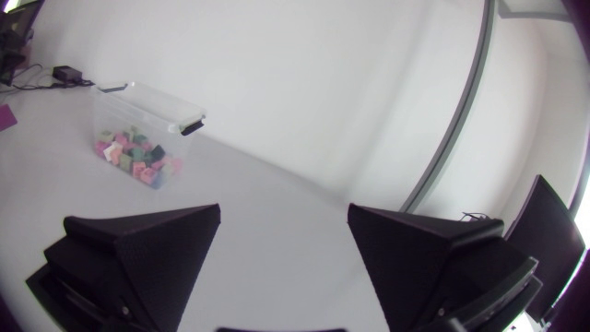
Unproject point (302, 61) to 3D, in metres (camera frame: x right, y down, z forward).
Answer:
(0.059, -0.344, 0.712)

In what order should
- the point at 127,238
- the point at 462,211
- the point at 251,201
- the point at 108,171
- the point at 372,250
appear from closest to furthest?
the point at 127,238 → the point at 372,250 → the point at 108,171 → the point at 251,201 → the point at 462,211

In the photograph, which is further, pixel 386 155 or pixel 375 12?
pixel 386 155

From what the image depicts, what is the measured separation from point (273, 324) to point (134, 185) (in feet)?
1.317

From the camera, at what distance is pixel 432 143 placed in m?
0.808

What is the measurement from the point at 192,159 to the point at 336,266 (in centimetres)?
51.0

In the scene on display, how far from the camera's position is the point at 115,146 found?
1.203ft

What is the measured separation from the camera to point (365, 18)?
642 millimetres

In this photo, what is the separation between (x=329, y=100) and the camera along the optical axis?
0.760 metres

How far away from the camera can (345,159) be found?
0.841 metres

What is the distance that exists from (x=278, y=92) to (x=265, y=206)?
0.420 meters

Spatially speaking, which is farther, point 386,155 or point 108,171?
point 386,155

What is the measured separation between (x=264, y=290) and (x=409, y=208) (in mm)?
591

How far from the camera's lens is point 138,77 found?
718 millimetres

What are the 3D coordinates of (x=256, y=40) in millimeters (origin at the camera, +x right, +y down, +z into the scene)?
(-110, -424, 685)

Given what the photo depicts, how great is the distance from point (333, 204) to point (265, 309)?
20.24 inches

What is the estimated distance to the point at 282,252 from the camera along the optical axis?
1.392ft

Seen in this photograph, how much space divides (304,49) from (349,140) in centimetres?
39.5

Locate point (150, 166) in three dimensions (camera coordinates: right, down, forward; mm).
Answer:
(-288, 23, 378)

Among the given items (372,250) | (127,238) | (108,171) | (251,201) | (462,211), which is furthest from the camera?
(462,211)

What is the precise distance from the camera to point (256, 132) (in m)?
0.806

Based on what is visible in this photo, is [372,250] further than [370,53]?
No

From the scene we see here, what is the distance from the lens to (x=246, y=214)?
494 millimetres
